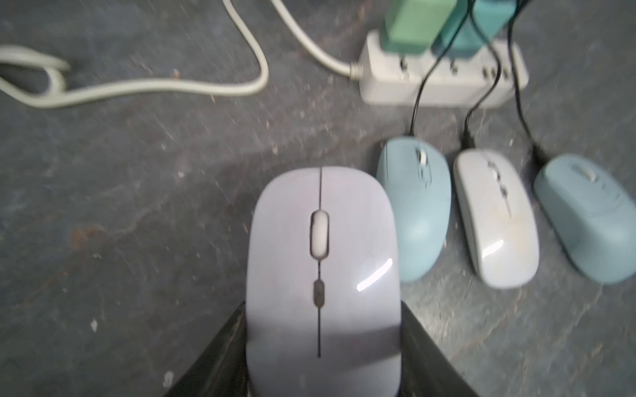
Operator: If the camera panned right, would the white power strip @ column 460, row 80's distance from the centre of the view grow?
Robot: no
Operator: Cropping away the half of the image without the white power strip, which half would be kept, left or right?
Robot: right
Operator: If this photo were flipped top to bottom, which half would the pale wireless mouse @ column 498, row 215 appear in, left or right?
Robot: right
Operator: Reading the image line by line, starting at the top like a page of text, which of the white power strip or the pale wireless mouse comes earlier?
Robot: the white power strip
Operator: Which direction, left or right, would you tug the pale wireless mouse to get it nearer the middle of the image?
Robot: left
